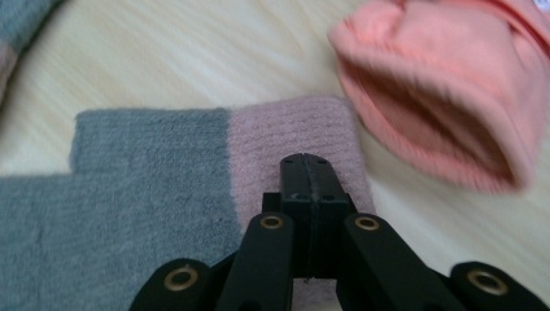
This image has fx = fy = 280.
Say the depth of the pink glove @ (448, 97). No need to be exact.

10 cm

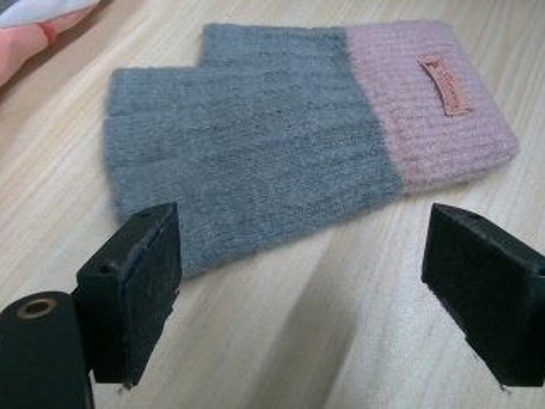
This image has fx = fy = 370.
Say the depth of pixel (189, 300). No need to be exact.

12 cm

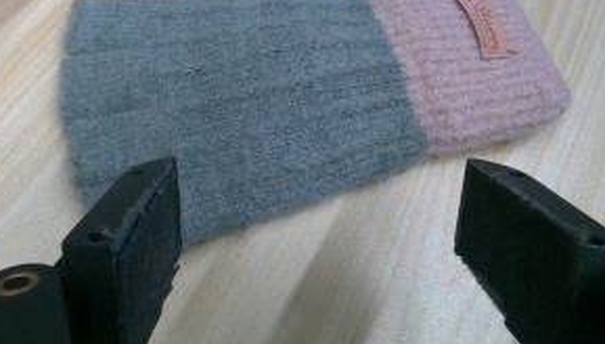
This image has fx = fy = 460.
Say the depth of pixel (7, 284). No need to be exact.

7 cm

